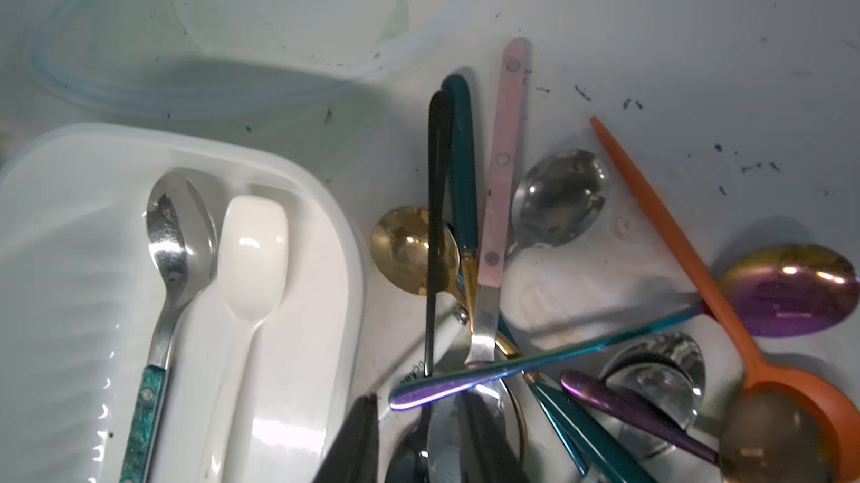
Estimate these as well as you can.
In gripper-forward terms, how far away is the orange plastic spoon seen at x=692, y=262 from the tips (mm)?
~80 millimetres
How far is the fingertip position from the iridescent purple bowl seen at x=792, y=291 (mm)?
~177 millimetres
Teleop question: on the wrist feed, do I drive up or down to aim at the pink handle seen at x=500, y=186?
up
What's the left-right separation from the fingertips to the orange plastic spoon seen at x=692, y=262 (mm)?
right by 136 millimetres
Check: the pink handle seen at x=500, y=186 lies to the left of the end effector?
no
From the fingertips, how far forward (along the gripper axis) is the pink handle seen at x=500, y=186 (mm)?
~102 millimetres
